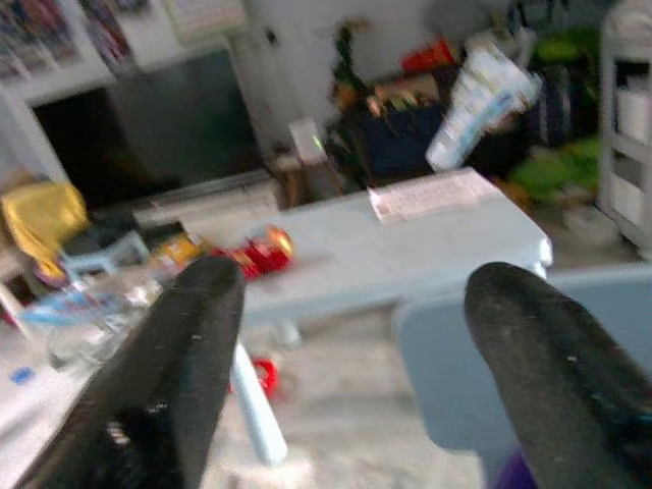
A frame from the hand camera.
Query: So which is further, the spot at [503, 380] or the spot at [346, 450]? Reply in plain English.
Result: The spot at [346, 450], by depth.
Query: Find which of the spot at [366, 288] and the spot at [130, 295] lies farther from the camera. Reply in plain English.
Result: Probably the spot at [130, 295].
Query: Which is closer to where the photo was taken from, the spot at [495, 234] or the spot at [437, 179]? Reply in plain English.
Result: Closer: the spot at [495, 234]
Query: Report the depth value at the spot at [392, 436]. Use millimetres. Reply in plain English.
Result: Approximately 1004mm.
